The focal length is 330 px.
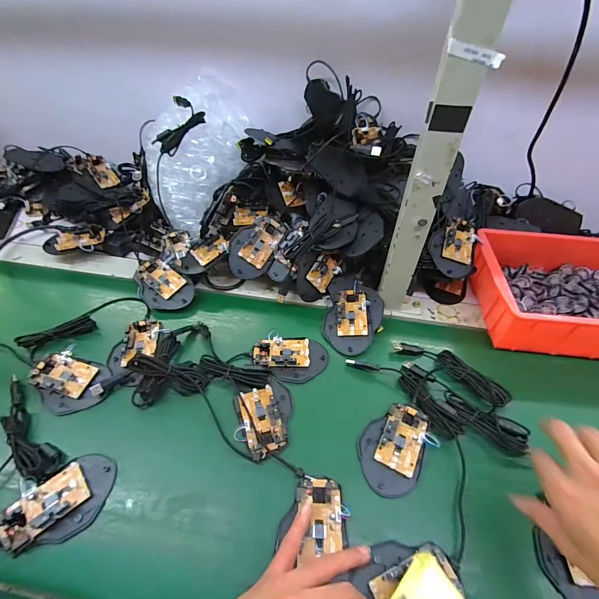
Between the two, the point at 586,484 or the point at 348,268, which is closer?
the point at 586,484

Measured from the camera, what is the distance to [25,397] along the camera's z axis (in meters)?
0.422

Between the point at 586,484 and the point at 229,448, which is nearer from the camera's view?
the point at 586,484

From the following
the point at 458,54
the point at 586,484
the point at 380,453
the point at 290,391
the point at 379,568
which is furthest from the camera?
the point at 290,391

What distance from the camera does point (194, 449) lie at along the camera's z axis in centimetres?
38.5

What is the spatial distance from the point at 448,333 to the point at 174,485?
432mm

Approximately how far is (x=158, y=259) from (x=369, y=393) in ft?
1.312

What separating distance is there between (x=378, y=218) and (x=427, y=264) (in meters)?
0.108

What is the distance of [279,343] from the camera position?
48.2cm

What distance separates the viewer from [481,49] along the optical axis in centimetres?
28.3

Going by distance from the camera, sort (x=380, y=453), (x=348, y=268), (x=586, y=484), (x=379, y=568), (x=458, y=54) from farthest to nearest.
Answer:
(x=348, y=268)
(x=380, y=453)
(x=379, y=568)
(x=458, y=54)
(x=586, y=484)

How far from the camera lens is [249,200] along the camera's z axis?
58.2cm

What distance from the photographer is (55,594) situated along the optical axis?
30.7cm

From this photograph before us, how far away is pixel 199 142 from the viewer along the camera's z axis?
54.8 centimetres

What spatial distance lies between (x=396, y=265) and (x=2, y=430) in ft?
1.739

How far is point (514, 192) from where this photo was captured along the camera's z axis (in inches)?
24.69

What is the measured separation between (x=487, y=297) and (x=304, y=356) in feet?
0.985

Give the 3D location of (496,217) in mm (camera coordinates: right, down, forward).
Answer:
(366, -151, 611)

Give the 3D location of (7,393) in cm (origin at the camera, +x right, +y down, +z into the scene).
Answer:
(-37.7, 12.2, 42.6)

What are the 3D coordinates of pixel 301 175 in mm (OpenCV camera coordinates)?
(3, -195, 520)

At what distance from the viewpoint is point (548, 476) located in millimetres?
283

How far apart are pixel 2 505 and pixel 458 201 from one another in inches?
29.43
